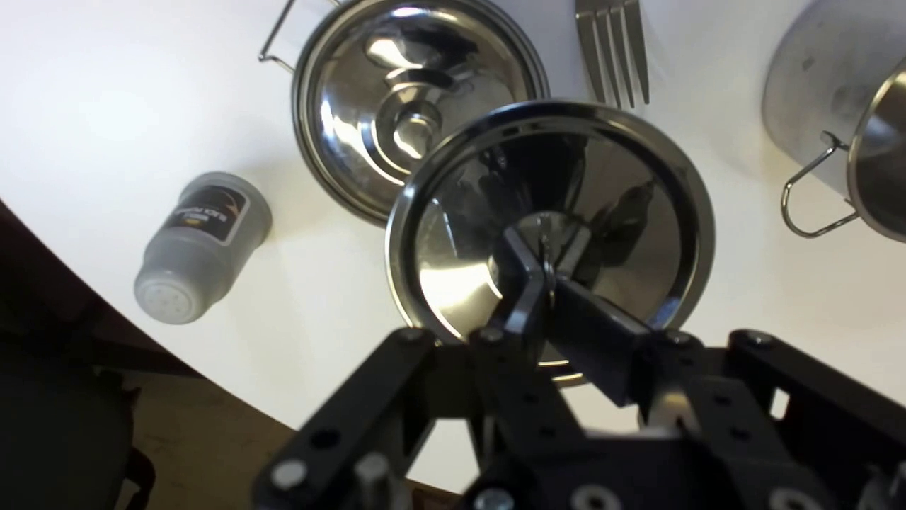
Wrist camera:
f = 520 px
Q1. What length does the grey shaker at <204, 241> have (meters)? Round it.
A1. 0.08

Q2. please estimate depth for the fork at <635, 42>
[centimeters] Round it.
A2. 21

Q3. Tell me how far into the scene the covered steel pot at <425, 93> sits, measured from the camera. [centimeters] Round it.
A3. 19

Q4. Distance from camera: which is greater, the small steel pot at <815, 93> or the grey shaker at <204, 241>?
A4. grey shaker

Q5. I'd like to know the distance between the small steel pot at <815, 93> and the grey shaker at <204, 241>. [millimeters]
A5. 257

